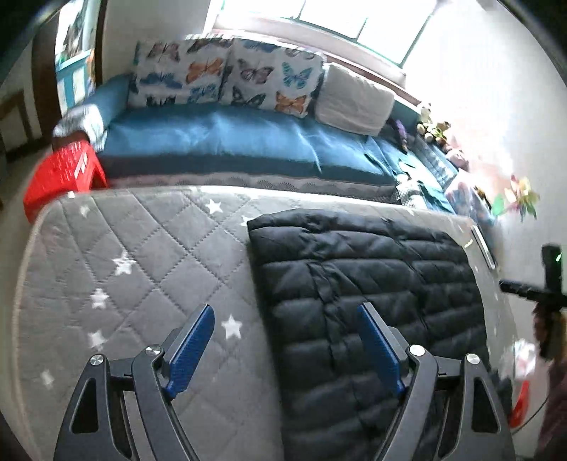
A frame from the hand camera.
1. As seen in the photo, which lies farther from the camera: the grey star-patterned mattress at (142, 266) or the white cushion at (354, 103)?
The white cushion.
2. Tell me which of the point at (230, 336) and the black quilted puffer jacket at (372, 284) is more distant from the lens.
The black quilted puffer jacket at (372, 284).
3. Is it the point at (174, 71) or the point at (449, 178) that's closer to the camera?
The point at (174, 71).
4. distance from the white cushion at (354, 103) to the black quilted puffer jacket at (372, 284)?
~156.4 cm.
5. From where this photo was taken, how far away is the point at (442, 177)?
~146.2 cm.
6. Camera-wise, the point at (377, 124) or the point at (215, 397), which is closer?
The point at (215, 397).
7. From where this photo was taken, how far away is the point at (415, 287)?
~28.4 cm.
